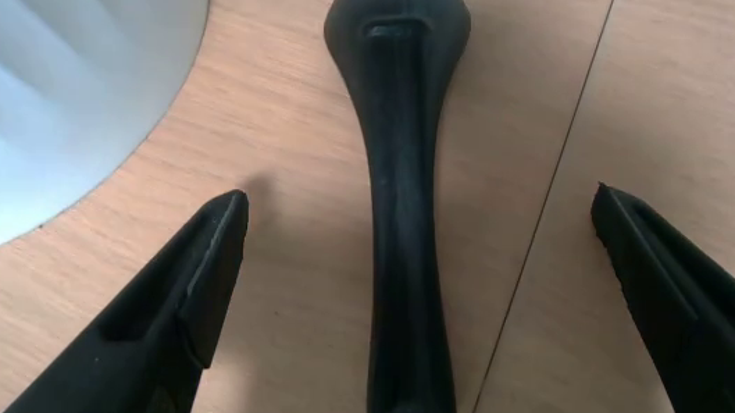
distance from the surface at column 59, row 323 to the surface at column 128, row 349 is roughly 70 millimetres
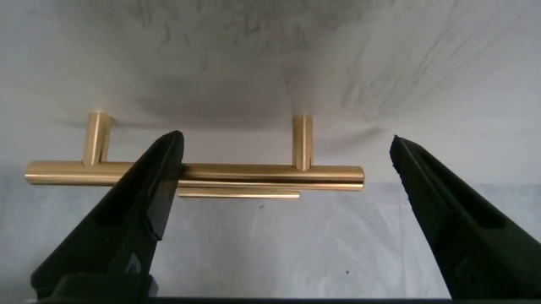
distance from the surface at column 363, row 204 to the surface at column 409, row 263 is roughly 134 millimetres
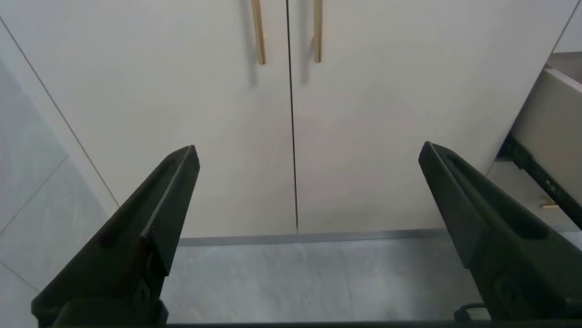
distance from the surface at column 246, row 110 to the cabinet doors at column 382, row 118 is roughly 234 millimetres
